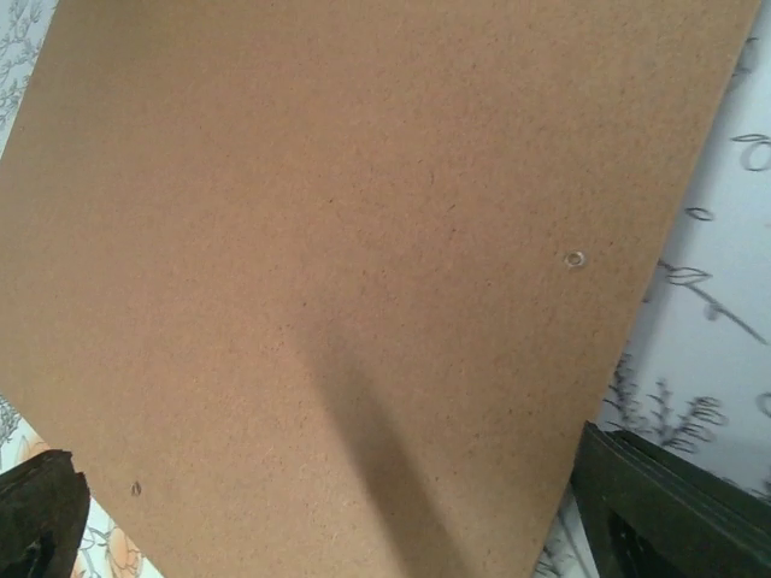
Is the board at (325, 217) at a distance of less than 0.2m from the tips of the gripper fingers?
Yep
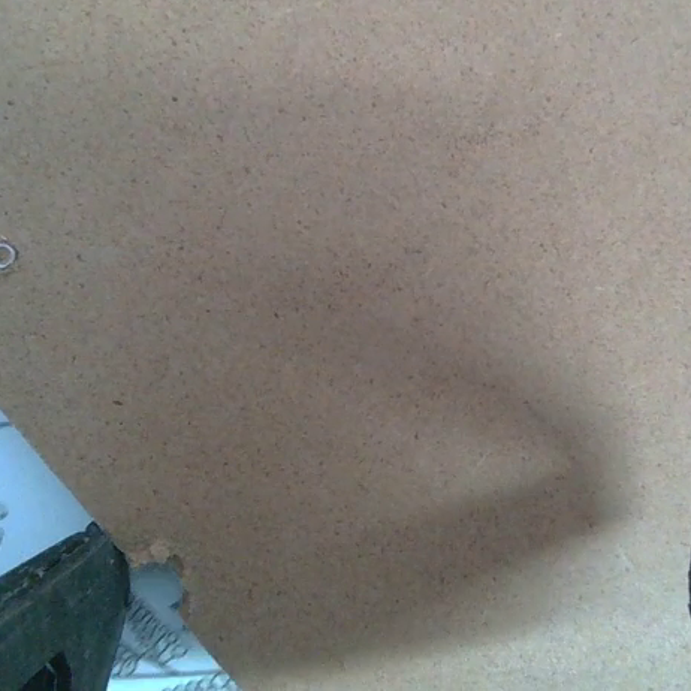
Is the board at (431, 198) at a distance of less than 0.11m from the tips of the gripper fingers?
Yep
